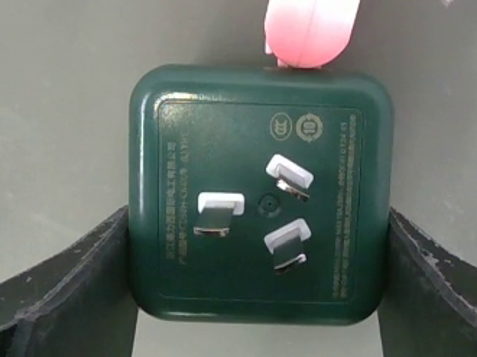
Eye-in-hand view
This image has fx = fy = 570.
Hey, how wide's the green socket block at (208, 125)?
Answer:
Something like 5.5 cm.
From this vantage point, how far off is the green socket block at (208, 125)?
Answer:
That's 11.9 cm.
